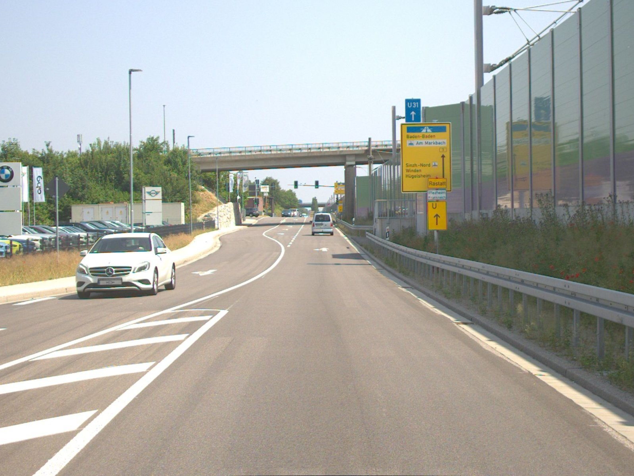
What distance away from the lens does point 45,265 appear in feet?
125

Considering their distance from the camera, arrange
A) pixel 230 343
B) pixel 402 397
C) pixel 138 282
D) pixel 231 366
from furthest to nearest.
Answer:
pixel 138 282 → pixel 230 343 → pixel 231 366 → pixel 402 397

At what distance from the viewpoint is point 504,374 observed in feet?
44.6

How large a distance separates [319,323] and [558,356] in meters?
6.33

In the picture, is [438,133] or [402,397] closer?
[402,397]

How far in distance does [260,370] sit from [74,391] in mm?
2392

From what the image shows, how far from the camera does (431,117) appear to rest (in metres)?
51.0

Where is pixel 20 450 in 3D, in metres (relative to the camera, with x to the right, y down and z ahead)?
(-1.94, 1.38, 8.91)

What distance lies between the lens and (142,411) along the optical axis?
10746 mm

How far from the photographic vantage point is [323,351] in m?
16.1

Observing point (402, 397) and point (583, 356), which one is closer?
point (402, 397)

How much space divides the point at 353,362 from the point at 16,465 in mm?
6617

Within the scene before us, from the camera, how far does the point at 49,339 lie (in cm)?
1870

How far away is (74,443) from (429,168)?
139 ft

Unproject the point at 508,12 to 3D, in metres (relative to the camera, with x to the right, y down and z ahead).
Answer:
(7.18, -8.38, 50.61)

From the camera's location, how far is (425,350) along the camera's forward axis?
16219 mm

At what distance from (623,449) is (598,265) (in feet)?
46.2

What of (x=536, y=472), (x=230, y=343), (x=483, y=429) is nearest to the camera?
(x=536, y=472)

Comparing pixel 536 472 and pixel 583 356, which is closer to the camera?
pixel 536 472

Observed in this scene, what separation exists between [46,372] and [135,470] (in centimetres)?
591

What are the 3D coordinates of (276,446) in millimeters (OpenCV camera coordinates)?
(-269, 1387, 9101)

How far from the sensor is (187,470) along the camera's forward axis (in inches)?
325

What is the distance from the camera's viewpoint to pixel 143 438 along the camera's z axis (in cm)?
927
